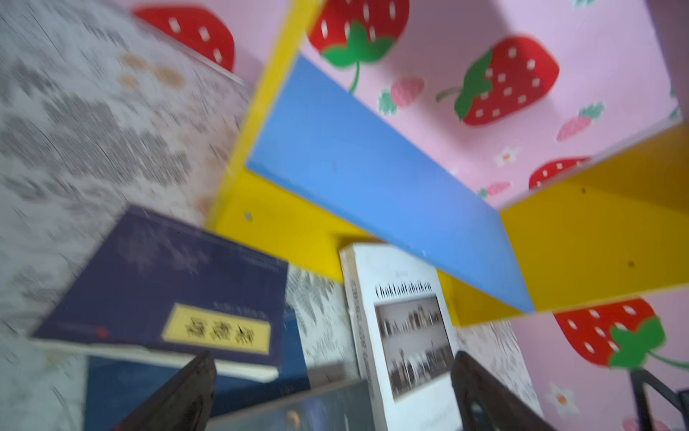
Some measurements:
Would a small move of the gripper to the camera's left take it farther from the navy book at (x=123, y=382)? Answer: no
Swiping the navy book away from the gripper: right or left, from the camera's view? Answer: left
